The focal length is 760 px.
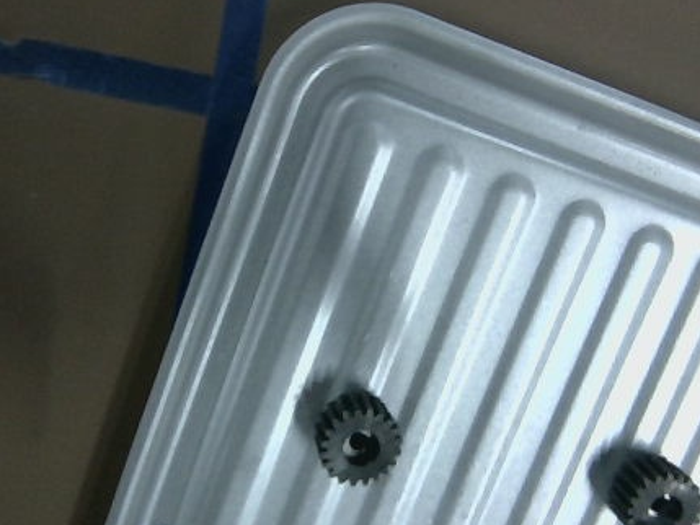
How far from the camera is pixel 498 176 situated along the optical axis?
195 mm

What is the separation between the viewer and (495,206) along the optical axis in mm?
196

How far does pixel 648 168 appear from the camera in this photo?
196mm

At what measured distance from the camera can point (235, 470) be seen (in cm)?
20.3

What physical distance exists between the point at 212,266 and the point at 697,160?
0.414 ft

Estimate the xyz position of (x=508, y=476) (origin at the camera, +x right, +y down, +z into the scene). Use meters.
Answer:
(0.044, 0.059, 0.209)

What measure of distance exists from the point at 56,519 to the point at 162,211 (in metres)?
0.089

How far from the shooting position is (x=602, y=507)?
8.38 inches

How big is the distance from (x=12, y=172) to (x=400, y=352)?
0.108 metres

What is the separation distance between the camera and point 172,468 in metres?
0.201

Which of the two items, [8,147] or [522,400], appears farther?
[522,400]

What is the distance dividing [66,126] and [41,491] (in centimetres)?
9.7

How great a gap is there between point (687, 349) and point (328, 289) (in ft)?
0.325

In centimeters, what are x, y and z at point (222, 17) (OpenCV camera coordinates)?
(-3.1, -6.0, 18.5)

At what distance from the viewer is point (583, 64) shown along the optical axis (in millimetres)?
193

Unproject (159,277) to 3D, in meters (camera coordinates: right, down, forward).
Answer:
(-0.049, 0.004, 0.194)

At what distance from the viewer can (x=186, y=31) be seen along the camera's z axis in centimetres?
18.4

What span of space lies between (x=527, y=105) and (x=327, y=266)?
64 millimetres

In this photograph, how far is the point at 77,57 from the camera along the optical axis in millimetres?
183
